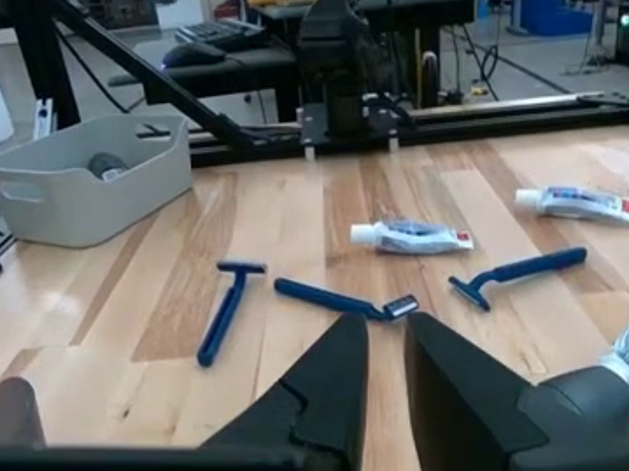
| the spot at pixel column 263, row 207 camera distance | 606 millimetres. |
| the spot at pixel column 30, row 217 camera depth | 562 millimetres. |
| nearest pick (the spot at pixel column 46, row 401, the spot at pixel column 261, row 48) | The spot at pixel column 46, row 401. |
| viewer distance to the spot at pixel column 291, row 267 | 483 millimetres. |
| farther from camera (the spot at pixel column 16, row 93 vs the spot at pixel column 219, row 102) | The spot at pixel column 16, row 93. |
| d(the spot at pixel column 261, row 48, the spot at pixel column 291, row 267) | 845 millimetres. |
